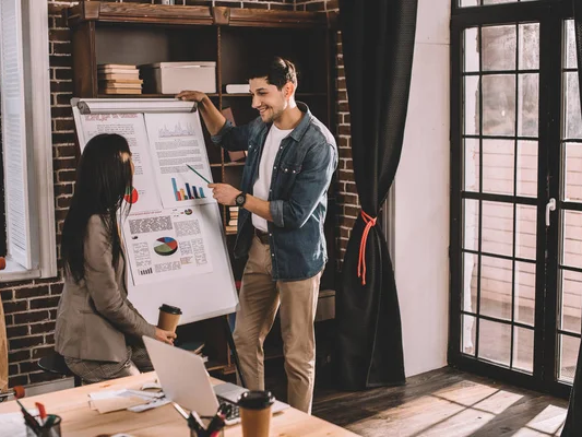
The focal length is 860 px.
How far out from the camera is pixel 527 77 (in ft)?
15.6

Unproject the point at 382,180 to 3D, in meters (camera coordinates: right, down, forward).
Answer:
(0.53, -0.22, 4.98)

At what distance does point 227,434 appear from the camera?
2.22 meters

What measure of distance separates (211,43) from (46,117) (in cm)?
103

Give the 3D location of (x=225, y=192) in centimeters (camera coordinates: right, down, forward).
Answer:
(-30, -12, 395)

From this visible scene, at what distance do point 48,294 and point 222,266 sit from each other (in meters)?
1.09

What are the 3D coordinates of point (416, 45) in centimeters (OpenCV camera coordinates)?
(73, -101, 502)

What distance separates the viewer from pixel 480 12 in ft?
16.2

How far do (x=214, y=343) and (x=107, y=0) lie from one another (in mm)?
2044

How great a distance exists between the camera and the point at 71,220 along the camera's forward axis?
10.8 feet

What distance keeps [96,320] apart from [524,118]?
271 cm

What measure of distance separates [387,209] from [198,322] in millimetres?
1325

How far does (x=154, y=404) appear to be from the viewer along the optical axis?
96.1 inches

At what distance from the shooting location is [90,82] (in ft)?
14.3

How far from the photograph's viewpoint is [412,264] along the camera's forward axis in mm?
5199

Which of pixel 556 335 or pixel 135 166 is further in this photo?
pixel 556 335

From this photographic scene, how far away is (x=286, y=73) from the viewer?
3.96m

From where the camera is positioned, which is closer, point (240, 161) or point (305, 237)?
point (305, 237)

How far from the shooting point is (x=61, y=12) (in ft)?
14.8

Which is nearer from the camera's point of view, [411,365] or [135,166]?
[135,166]

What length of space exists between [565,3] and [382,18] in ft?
3.16
